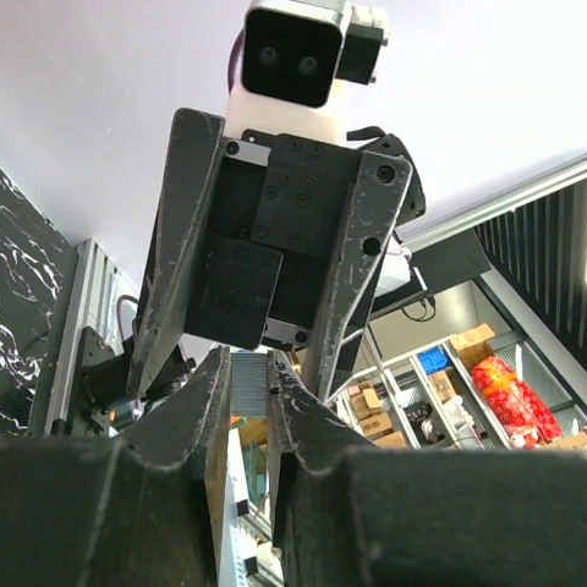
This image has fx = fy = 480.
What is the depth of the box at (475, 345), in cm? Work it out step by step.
True size ≈ 25.4 cm
Endpoints: (468, 331), (482, 358)
Apparent size = √((482 − 468)² + (358 − 331)²) = 30 px
Depth = focal length × true size / apparent size = 480 × 25.4 / 30 = 406.4 cm
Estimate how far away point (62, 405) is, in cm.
55.5
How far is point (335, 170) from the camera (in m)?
0.211
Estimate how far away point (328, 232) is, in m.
0.214
